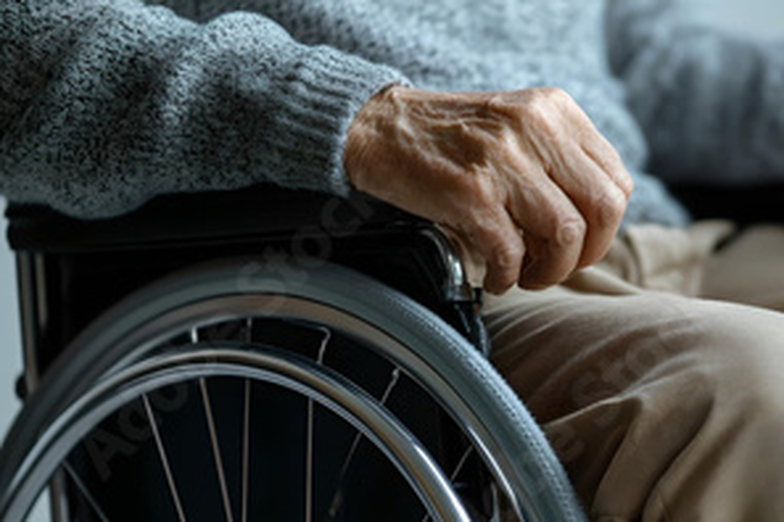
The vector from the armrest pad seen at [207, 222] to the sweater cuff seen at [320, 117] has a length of 10 cm.
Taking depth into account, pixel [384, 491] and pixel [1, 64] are 34 cm apart.
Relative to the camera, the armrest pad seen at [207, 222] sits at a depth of 120 cm.
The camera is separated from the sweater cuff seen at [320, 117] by 116 cm.
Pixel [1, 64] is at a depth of 120 cm.
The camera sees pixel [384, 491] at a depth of 122 cm.
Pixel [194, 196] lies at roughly 121 cm from the camera.
